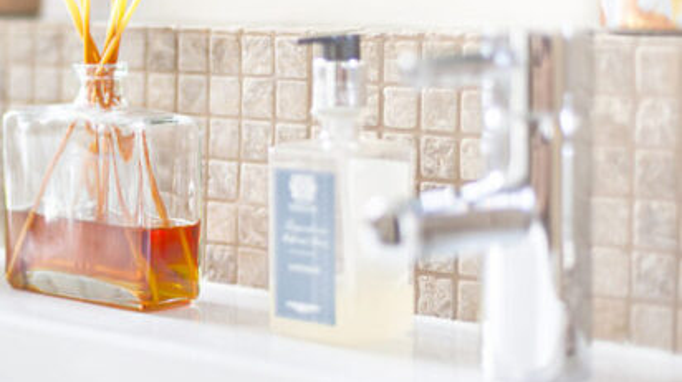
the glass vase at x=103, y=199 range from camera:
122.4 centimetres
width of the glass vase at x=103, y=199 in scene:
11.6 centimetres
